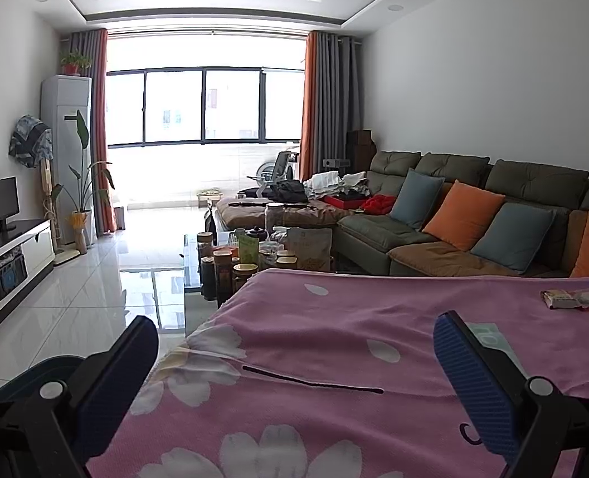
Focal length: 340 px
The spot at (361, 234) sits 200 cm from the camera.
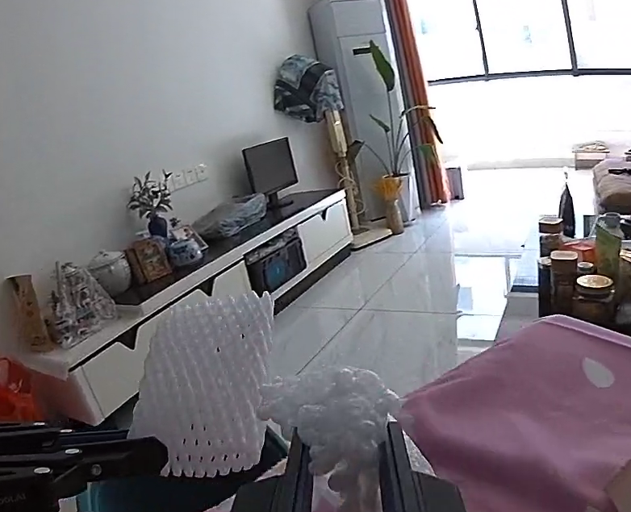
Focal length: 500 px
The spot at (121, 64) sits 192 cm from the camera.
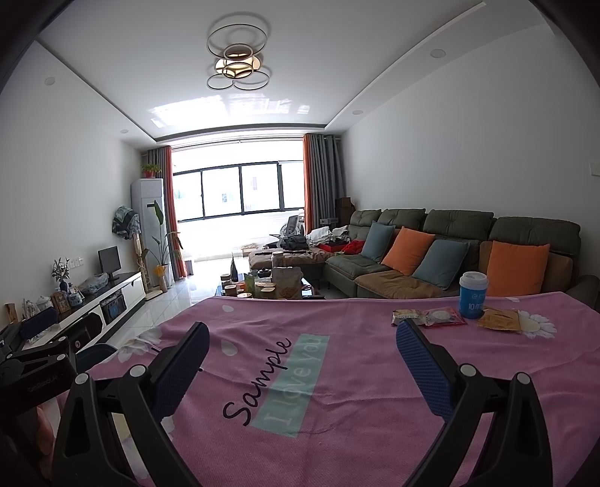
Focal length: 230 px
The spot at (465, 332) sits 26 cm from the camera.
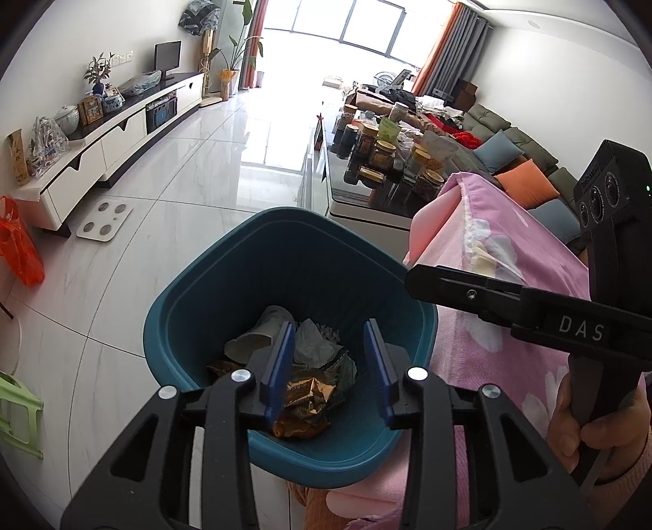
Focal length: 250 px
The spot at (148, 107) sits 103 cm from the camera.
